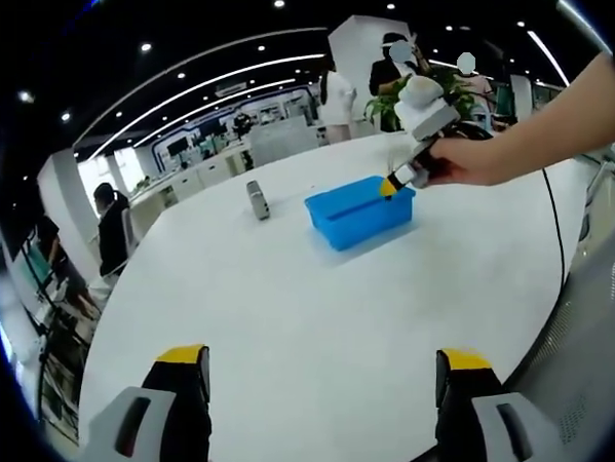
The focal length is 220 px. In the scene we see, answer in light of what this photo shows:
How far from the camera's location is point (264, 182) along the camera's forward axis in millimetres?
776

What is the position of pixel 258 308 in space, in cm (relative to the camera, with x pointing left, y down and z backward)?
(6.8, 10.3, -27.4)

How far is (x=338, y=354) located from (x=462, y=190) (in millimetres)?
446

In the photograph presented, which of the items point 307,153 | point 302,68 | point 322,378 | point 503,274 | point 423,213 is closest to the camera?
point 322,378

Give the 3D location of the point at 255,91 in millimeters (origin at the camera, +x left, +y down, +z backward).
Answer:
(1354, -3447, -4462)

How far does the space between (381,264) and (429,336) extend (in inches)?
4.98

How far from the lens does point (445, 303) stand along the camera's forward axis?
201mm

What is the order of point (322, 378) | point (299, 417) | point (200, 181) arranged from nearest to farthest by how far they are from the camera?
point (299, 417)
point (322, 378)
point (200, 181)

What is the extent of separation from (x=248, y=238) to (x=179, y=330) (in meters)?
0.234

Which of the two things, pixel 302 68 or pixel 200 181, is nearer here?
pixel 200 181

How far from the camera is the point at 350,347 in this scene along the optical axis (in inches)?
7.68

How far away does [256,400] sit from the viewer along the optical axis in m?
0.163

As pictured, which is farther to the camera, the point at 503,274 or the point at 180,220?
the point at 180,220

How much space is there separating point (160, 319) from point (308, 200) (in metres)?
0.349

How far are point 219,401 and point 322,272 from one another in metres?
0.220

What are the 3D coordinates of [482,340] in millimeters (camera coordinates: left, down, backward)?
(-176, 109, -146)

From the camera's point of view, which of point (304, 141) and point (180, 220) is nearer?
point (180, 220)

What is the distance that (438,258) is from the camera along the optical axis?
261 millimetres

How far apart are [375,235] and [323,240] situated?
87 millimetres

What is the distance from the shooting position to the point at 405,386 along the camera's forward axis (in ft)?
0.467

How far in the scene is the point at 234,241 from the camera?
450 mm

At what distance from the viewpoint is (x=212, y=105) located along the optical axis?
14.311 ft

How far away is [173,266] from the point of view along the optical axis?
1.438 ft
